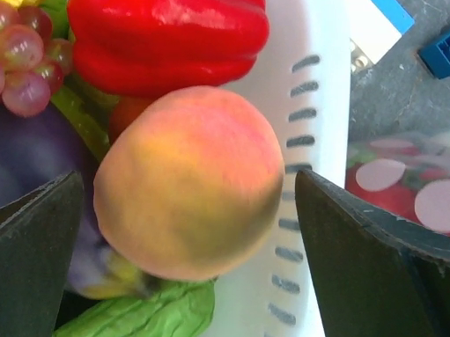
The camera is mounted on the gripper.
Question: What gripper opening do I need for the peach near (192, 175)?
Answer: About 0.074 m.

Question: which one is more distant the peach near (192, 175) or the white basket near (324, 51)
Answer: The white basket.

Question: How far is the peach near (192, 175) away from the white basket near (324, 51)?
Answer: About 0.081 m.

